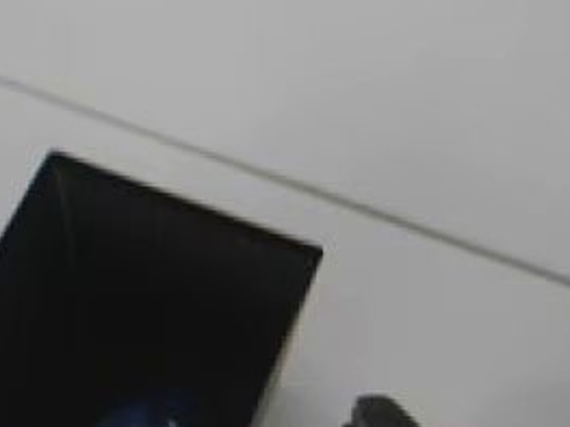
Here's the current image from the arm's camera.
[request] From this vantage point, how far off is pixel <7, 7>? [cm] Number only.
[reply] 40
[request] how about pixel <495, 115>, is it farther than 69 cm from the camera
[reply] no
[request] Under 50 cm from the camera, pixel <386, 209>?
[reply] yes
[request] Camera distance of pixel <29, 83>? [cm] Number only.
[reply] 39
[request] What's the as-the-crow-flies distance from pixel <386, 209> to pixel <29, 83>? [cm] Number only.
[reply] 14
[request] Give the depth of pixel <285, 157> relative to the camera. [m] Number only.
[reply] 0.38
